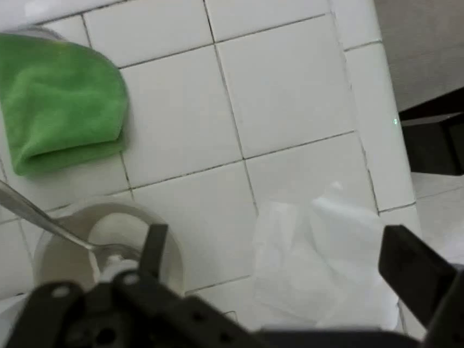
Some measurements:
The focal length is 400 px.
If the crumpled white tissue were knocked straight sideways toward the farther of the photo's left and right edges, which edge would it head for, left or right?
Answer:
Left
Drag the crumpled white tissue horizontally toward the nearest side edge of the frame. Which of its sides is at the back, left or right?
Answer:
Left
